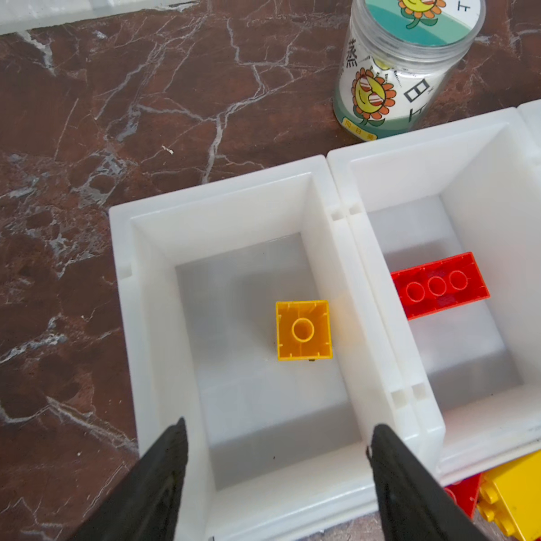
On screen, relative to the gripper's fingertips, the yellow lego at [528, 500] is lower.
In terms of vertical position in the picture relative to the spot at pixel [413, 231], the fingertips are further down.
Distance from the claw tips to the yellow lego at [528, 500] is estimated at 17.3 cm.
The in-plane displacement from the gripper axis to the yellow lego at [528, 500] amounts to 14.0 cm right and 9.7 cm down.
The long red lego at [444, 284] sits 16.4 cm from the gripper's fingertips.
